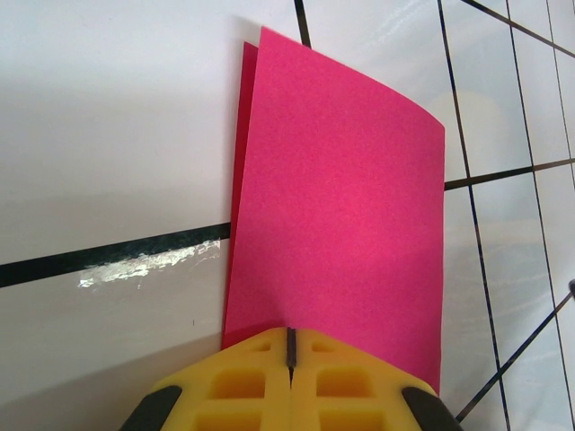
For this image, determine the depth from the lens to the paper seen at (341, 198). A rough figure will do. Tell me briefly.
0.12 meters.
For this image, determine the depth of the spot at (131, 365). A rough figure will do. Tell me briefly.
0.07 meters.
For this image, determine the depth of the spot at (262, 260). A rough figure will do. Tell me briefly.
0.10 meters.
